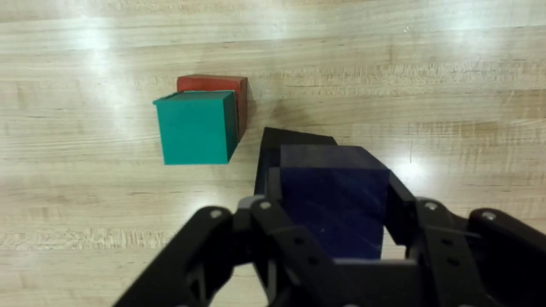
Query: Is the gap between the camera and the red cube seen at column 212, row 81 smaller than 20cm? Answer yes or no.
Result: No
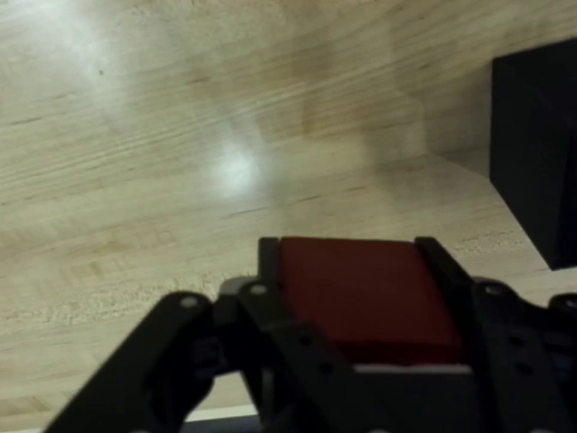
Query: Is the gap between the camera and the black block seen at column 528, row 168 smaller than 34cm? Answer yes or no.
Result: Yes
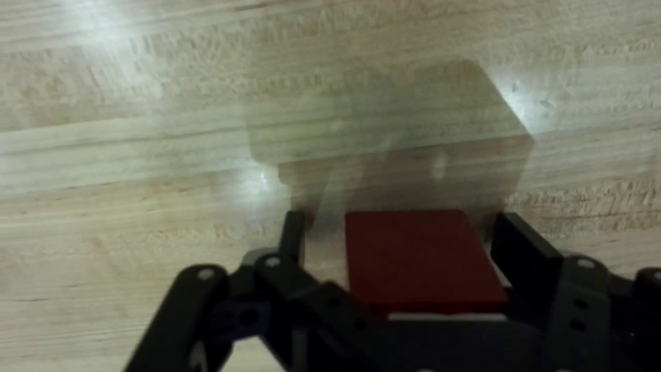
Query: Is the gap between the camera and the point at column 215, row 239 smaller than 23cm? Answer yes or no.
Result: Yes
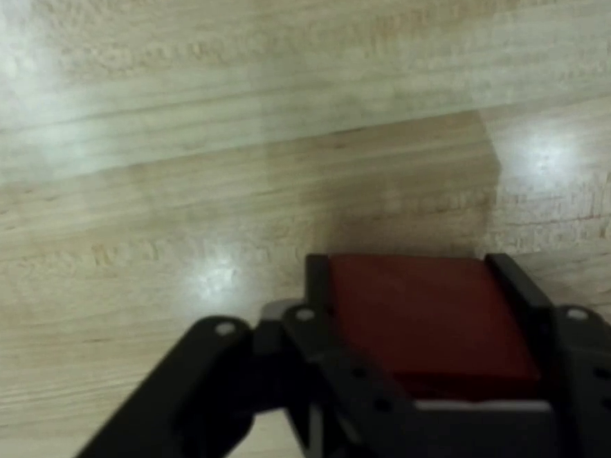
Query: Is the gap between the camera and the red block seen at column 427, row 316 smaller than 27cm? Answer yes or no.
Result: Yes
